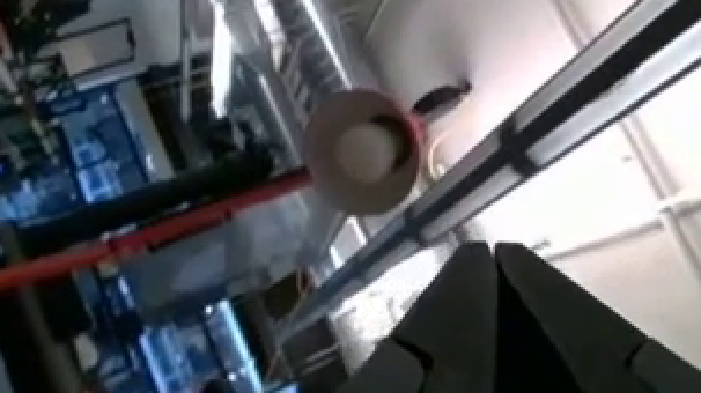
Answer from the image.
What is the depth value of the surface at (482, 82)? Answer in feet. -> 11.4 feet
Looking at this photo, what's the depth of the surface at (211, 183)? Answer in feet. -> 3.5 feet
depth of the surface at (554, 232)
Answer in feet. -> 11.0 feet
Can you tell me whether the surface at (452, 278) or the surface at (697, 197) is closer to the camera? -> the surface at (452, 278)
How much distance separates the camera from the surface at (422, 24)? Answer in feet. -> 12.5 feet
From the camera's point of view, is the surface at (193, 239) more than 2 feet away? (yes/no) -> yes
